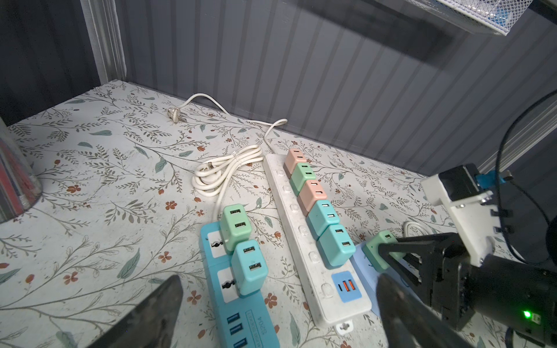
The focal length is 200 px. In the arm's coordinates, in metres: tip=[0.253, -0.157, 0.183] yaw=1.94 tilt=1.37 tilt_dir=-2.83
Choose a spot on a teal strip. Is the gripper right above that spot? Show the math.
Teal strip: pixel (238, 319)
Spot straight below the gripper: below the image
Gap right in the image ~ 0.003 m
Gap up in the image ~ 0.029 m
Image right, in the arm's axes = (cos(yaw), sin(yaw)) = (cos(1.94), sin(1.94)) = (-0.361, 0.933)
Image up, in the arm's axes = (-sin(yaw), cos(yaw)) = (-0.933, -0.361)
Move = gap right * image right + gap up * image up = 0.003 * (-0.361, 0.933) + 0.029 * (-0.933, -0.361) = (-0.028, -0.008) m
Target = tip + move = (0.253, -0.157) + (-0.028, -0.008) = (0.225, -0.165) m
Distance to move = sqrt((-0.028)**2 + (-0.008)**2) = 0.029 m
Lined up (within 0.02 m)? 0.029 >= 0.02, so no
